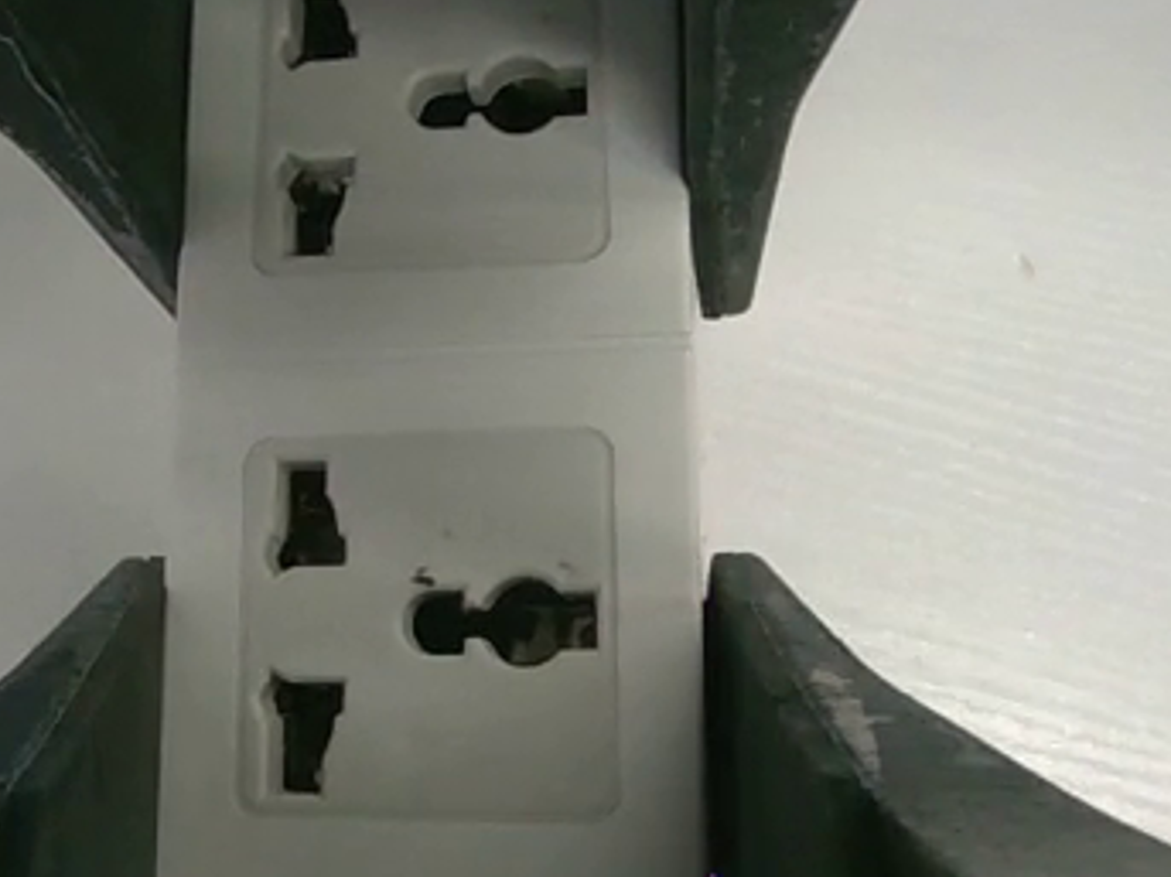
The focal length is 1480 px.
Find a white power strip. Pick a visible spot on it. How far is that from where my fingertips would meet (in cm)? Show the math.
Where the fingertips would meet: at (454, 585), depth ≈ 14.9 cm
White power strip: at (435, 540), depth ≈ 12.8 cm
Ahead = object depth - fingertip depth = 12.8 - 14.9 = -2.1 cm
Right of the fingertips ≈ -0.1 cm
Down from the fingertips ≈ -0.6 cm
Straight-line distance = √(ahead² + right² + down²) = √((-2.1)² + (-0.1)² + (-0.6)²) = 2.2 cm
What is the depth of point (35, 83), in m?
0.114
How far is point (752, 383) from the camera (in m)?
0.233
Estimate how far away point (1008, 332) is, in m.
0.234
